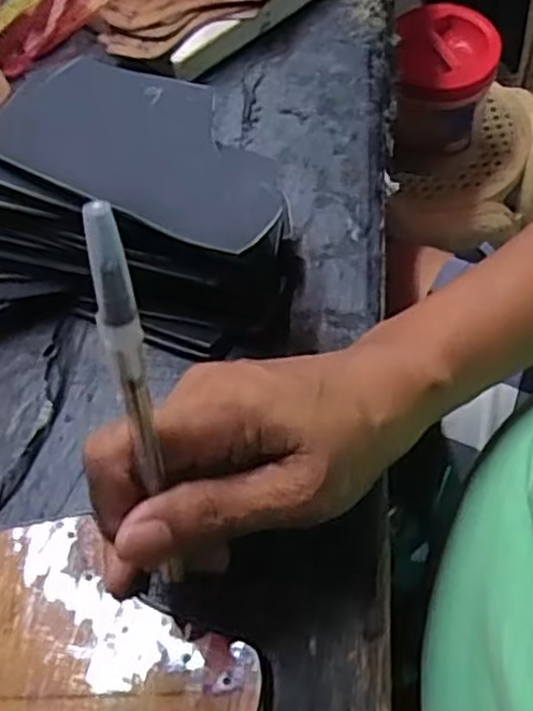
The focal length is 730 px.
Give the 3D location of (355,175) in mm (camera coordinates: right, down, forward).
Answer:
(48, -98, 387)

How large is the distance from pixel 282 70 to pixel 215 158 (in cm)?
15.5

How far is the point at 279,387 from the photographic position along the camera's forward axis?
0.802 ft

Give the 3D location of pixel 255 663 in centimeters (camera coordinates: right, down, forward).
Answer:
(-0.3, 10.5, 27.0)

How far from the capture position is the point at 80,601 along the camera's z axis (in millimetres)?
287

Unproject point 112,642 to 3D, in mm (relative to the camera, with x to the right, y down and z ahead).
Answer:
(-54, 100, 279)

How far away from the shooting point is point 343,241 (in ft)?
1.20

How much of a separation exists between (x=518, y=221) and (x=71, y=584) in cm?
67.8

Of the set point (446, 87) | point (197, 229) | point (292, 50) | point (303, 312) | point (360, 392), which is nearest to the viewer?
point (360, 392)

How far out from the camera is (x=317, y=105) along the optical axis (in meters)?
0.42

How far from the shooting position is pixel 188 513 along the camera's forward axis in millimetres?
231

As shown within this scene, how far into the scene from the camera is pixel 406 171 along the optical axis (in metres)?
0.82

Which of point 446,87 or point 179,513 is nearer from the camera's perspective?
point 179,513

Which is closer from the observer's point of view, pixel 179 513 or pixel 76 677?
pixel 179 513

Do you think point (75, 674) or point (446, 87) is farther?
point (446, 87)

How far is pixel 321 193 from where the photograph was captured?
1.256ft

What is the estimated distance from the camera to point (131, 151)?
1.050 ft

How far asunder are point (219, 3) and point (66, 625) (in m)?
0.35

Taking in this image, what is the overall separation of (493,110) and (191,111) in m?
0.63

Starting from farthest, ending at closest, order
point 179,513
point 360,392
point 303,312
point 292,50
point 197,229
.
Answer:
point 292,50 > point 303,312 > point 197,229 > point 360,392 > point 179,513

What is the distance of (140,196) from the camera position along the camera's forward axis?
30.0 cm

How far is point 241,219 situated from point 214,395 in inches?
3.37

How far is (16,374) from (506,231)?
23.58 inches
